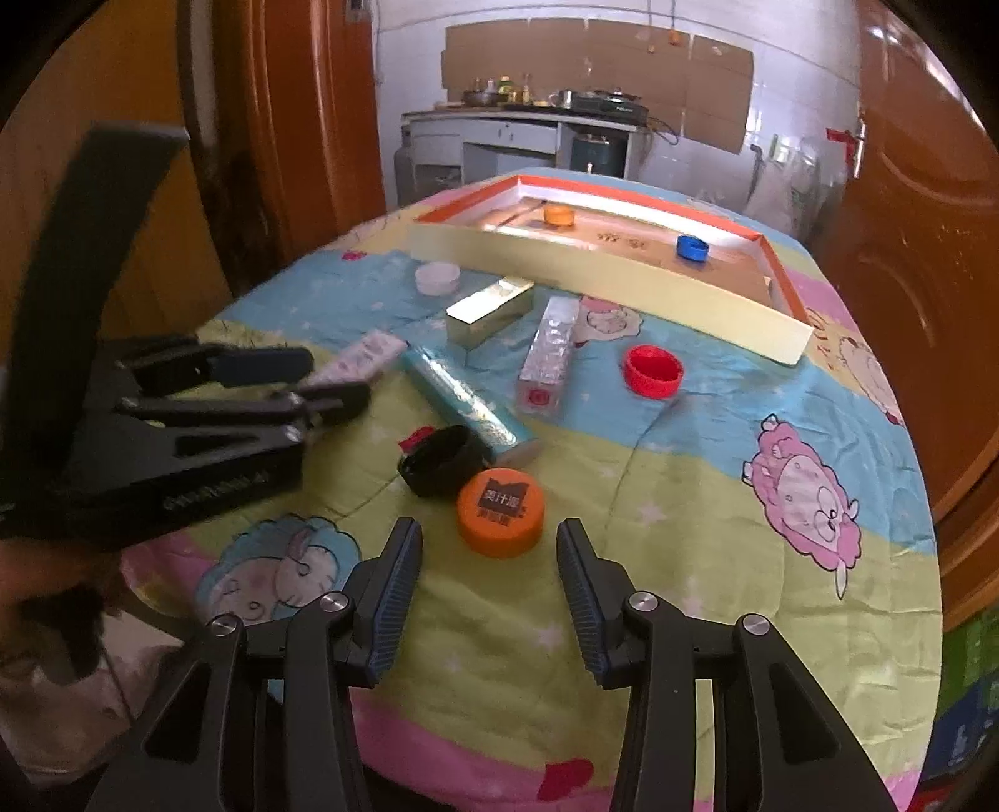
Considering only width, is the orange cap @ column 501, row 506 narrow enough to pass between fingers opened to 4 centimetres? yep
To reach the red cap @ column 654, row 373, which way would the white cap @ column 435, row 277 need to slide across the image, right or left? right
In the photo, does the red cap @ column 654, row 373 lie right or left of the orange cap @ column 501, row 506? right
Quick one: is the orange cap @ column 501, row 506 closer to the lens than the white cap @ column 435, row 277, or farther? closer
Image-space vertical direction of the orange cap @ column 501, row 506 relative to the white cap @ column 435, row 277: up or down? down
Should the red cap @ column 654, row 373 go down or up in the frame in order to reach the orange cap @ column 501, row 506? down
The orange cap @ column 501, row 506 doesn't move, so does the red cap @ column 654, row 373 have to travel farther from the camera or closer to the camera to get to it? closer
